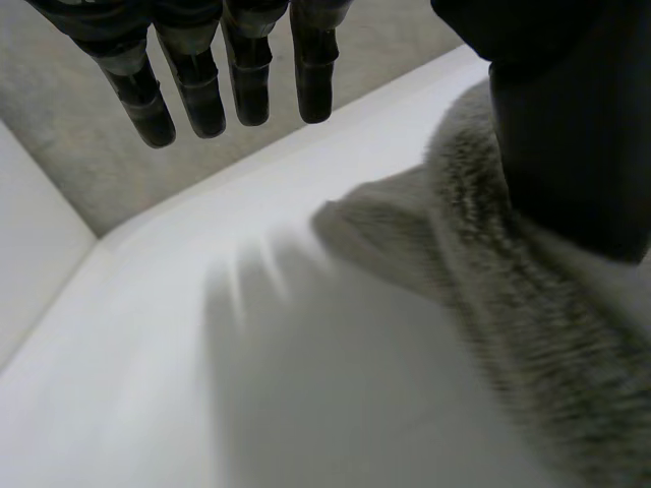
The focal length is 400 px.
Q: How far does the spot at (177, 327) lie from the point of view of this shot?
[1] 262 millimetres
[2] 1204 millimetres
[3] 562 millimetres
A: [1] 262 millimetres
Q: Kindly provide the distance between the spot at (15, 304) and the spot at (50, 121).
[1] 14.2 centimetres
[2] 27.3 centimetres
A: [2] 27.3 centimetres
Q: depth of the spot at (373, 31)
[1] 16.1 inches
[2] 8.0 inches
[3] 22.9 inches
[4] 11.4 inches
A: [3] 22.9 inches
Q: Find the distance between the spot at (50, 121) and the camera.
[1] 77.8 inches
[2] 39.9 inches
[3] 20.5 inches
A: [3] 20.5 inches
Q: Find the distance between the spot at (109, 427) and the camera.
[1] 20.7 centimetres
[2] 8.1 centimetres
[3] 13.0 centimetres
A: [1] 20.7 centimetres
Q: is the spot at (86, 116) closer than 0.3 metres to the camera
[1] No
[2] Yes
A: [1] No
